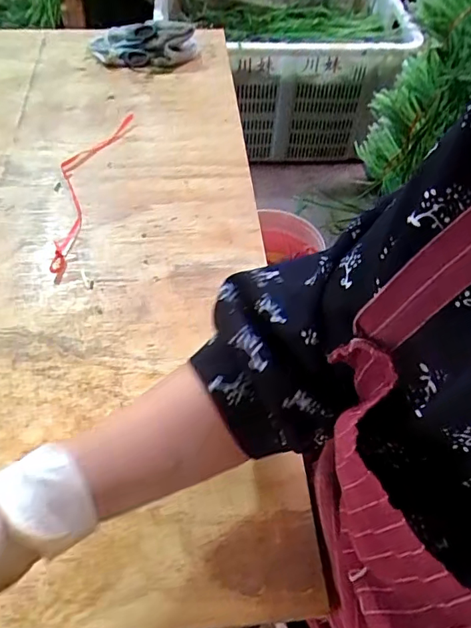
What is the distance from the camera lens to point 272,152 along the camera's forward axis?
1.618 metres

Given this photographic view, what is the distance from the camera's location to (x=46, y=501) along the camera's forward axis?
0.257 meters

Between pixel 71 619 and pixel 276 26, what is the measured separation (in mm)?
1877

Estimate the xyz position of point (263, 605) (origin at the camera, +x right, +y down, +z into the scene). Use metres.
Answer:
(0.020, 0.201, 0.346)

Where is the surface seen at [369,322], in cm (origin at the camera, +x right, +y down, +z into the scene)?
(6.4, 0.4, 24.0)

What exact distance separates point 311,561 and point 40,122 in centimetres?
67.5

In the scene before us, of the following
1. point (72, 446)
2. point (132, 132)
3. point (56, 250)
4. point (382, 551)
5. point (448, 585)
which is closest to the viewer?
point (448, 585)

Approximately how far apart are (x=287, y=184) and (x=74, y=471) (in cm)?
137.8

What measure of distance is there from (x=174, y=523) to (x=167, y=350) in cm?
15.7

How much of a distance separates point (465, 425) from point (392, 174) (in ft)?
4.150

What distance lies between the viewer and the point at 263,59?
1.428 m

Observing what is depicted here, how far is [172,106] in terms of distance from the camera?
765 millimetres

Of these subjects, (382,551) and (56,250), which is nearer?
(382,551)

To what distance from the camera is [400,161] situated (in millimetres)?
1301

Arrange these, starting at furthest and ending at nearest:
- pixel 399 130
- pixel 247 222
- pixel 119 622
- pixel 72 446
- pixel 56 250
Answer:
pixel 399 130, pixel 247 222, pixel 56 250, pixel 119 622, pixel 72 446

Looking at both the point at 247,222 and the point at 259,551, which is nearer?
the point at 259,551

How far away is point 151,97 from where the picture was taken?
0.783 m

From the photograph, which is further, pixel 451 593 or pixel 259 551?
pixel 259 551

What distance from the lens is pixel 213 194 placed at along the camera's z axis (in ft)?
2.050

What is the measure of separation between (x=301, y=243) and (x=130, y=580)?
0.922 metres

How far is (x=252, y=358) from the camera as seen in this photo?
0.302 meters

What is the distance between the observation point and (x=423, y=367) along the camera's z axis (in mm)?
240

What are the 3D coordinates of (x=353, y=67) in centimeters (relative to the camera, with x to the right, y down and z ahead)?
(34.7, -72.5, 147.7)
